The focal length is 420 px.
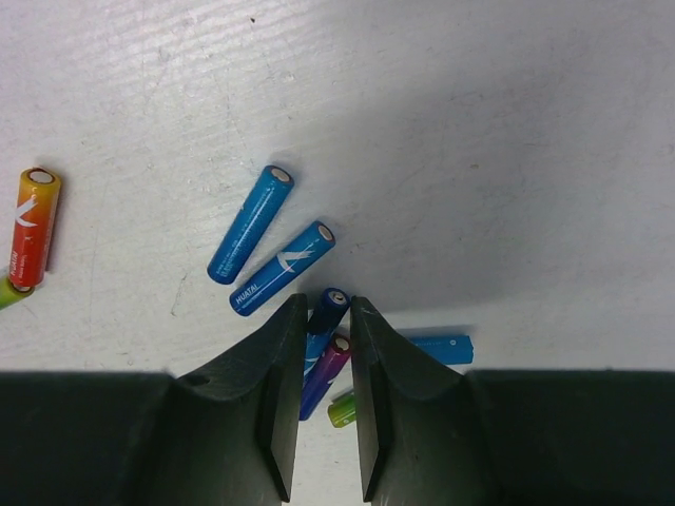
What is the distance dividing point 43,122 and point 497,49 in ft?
0.427

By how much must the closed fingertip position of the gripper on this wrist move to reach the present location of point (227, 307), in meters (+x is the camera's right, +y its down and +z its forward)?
(-0.037, 0.002, 0.005)

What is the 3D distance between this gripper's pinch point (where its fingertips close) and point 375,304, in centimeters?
1.8

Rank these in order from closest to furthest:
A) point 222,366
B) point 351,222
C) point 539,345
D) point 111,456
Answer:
point 111,456, point 222,366, point 351,222, point 539,345

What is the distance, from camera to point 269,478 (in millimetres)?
72

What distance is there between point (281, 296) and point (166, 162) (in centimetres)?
5.9

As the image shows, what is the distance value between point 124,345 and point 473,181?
14.6 centimetres

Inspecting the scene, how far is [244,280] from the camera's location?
14.7 centimetres

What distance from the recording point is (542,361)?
16.0 centimetres

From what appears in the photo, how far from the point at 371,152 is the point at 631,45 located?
0.232 ft

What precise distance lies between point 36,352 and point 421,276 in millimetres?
161

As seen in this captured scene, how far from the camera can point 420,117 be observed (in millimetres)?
116

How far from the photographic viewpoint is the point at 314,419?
183 mm

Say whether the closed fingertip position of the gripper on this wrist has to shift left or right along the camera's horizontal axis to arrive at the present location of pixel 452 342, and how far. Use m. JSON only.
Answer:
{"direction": "right", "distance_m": 0.045}

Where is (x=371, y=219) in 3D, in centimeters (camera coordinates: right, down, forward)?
(1.2, -1.0, 13.3)

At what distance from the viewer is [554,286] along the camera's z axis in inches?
5.59

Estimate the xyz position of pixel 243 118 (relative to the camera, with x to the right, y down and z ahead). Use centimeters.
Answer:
(-2.6, -3.8, 11.8)

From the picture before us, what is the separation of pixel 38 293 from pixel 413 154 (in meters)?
0.146

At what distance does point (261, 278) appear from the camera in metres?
0.138

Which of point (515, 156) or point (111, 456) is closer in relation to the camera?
point (111, 456)

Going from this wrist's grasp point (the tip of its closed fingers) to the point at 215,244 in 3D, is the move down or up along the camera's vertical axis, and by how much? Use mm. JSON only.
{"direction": "up", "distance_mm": 21}

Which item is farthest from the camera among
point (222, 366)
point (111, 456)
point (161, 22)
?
point (161, 22)

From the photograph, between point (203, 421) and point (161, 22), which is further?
point (161, 22)

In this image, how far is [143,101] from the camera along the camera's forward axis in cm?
11.7

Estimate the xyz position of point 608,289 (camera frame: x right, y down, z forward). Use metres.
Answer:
(0.094, 0.013, 0.142)

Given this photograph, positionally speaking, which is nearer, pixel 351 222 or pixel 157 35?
pixel 157 35

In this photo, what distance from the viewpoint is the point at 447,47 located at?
4.19 inches
